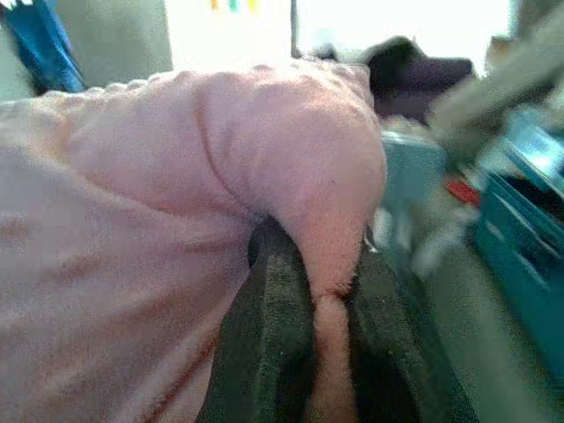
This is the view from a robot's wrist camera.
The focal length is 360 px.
In three-dimensional space, how far apart are the spot at pixel x=378, y=301 and the spot at pixel x=45, y=205?
=> 9.8 cm.
In three-dimensional space, how far apart are the spot at pixel x=400, y=203 and the spot at pixel x=78, y=164?
=> 97.6 cm.
In three-dimensional space, how far apart are the spot at pixel x=544, y=159 and the spot at pixel x=175, y=355?
=> 70.8 cm.
